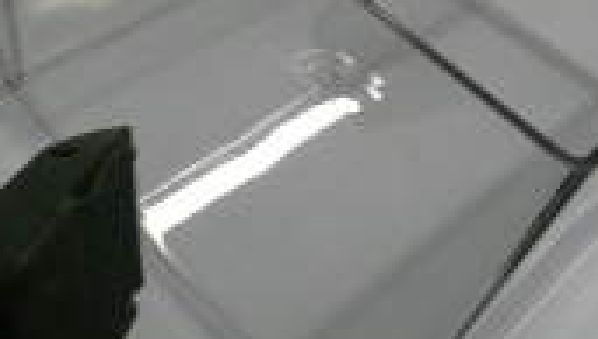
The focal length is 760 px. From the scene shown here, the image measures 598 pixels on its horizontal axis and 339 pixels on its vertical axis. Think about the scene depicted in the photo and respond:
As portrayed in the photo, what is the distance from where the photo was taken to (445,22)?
24.1cm

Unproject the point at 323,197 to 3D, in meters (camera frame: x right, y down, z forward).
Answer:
(0.006, 0.007, 0.192)

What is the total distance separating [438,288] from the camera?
0.178m

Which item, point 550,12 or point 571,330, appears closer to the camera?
point 571,330

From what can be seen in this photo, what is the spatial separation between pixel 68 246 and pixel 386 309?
0.345ft

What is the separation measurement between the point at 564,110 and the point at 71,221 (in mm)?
178

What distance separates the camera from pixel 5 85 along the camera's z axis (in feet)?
0.652

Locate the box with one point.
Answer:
[561, 169]

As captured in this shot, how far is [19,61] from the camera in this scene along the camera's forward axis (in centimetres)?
20.4

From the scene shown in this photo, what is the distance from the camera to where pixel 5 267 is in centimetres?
6.8

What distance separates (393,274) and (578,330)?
0.146 feet

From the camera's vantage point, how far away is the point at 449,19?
243 mm

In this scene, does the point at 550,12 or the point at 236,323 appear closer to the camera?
the point at 236,323

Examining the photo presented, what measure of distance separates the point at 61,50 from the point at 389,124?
3.65 inches

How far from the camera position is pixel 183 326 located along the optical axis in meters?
0.163

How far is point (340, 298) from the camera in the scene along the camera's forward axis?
173 millimetres

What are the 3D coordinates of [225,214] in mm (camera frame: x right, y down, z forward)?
(-17, 11, 184)
